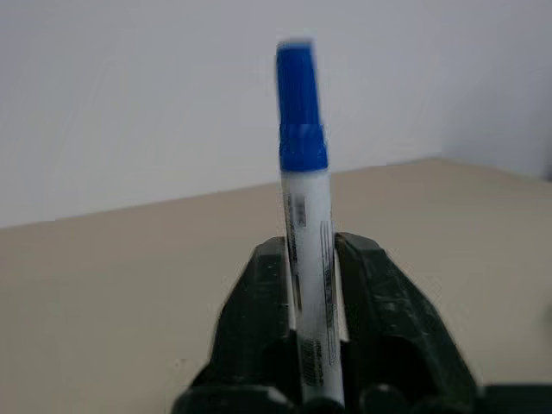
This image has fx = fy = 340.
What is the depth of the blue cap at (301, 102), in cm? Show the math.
Physical size ≈ 3.0 cm
Edges: (299, 42), (304, 171)
Apparent size = √((304 − 299)² + (171 − 42)²) = 129 px
Distance from the camera = focal length × physical size ÷ apparent size = 340 × 3.0 ÷ 129 = 7.9 cm
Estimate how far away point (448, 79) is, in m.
0.82
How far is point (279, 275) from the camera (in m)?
0.08
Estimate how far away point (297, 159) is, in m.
0.09
